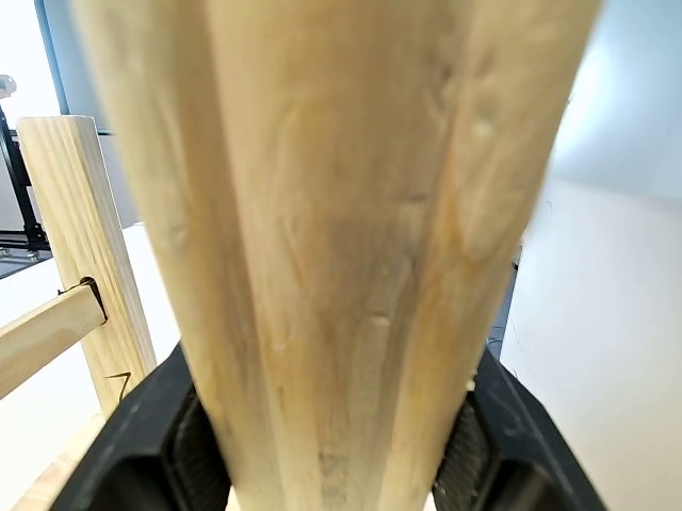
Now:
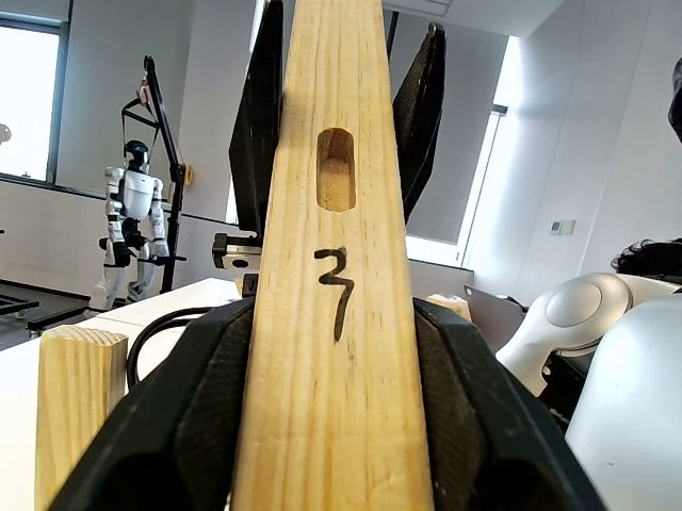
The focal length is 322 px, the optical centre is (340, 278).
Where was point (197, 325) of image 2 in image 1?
on the gripper
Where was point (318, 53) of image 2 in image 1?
out of view
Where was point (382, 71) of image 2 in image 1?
out of view
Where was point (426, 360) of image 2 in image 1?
on the gripper
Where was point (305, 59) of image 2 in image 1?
out of view
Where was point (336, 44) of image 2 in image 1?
out of view
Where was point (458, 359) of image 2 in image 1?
on the gripper
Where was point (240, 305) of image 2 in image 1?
on the gripper
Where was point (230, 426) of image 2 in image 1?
on the gripper
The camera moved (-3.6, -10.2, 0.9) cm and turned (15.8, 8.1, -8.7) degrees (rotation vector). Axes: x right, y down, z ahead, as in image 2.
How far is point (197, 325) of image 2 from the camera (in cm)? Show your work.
Match in image 1: it moves with the camera, so can't triangulate
Estimated depth ≈ 7.2 cm
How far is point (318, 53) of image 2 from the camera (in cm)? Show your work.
Match in image 1: out of view, so can't triangulate
Estimated depth ≈ 12.7 cm
